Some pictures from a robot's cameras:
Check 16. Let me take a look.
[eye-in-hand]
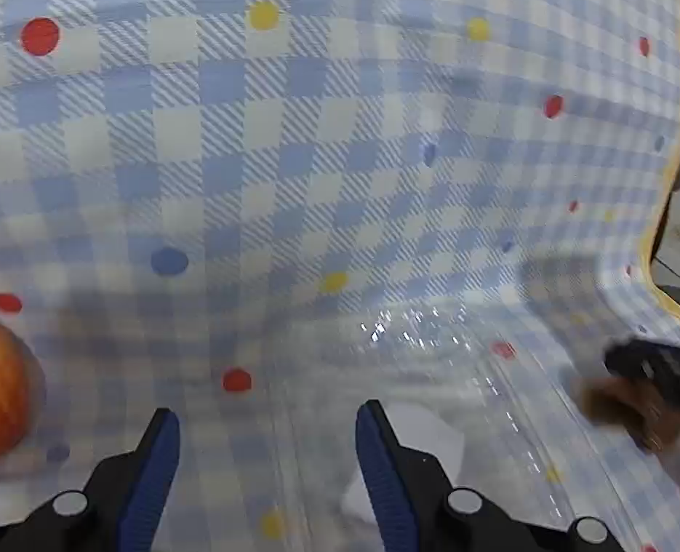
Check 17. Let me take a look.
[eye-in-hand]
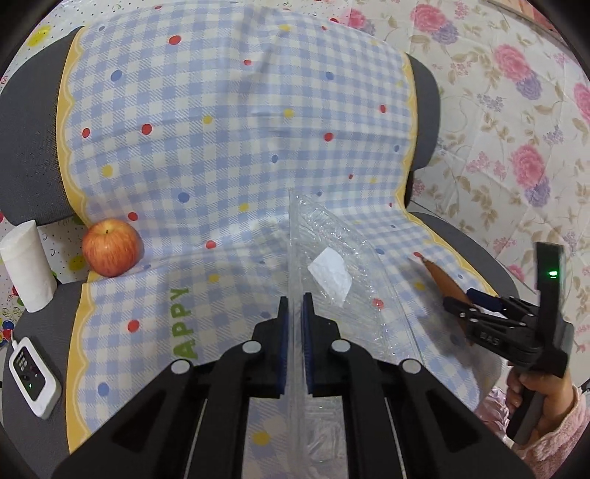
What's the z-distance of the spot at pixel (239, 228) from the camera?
Around 33.3 cm
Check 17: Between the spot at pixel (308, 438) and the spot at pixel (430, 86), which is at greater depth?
The spot at pixel (430, 86)
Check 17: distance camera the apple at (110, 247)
Around 20.4 cm
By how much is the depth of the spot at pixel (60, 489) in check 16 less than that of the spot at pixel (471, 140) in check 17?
25.5 cm
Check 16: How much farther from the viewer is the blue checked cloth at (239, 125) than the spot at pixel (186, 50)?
Around 2.4 cm
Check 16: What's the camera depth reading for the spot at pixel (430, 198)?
Around 22.8 cm
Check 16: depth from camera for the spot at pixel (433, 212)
Around 23.6 cm
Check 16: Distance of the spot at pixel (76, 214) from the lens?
Around 14.2 cm
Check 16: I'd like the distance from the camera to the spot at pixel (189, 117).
Around 13.7 cm
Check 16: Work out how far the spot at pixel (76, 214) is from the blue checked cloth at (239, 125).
Around 6.8 cm
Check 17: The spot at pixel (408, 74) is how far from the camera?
Around 30.4 cm
